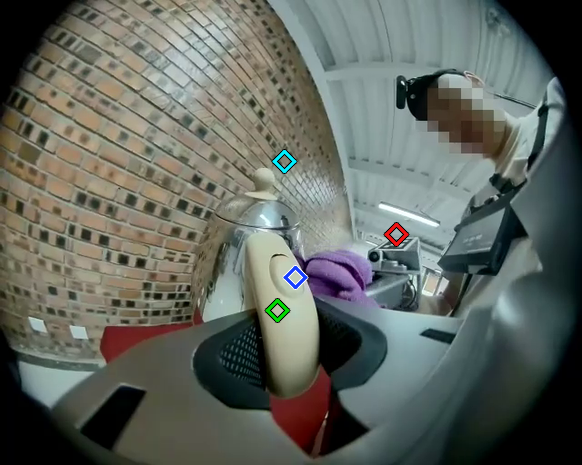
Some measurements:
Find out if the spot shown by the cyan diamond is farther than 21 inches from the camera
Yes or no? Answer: yes
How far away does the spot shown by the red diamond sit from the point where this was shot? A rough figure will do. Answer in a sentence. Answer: From where the picture was taken, the spot shown by the red diamond is about 151 inches away.
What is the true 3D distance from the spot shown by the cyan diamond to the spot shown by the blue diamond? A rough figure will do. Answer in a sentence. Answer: The estimated distance from the spot shown by the blue diamond to the spot shown by the cyan diamond is 38 inches.
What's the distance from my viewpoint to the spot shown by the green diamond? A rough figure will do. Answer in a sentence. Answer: The camera's distance to the spot shown by the green diamond comes out to 2 inches.
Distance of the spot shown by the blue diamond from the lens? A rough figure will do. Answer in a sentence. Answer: The camera's distance to the spot shown by the blue diamond comes out to 3 inches.
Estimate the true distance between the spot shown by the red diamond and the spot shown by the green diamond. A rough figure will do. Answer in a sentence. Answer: The vector from the spot shown by the red diamond to the spot shown by the green diamond has a length of 207 inches.
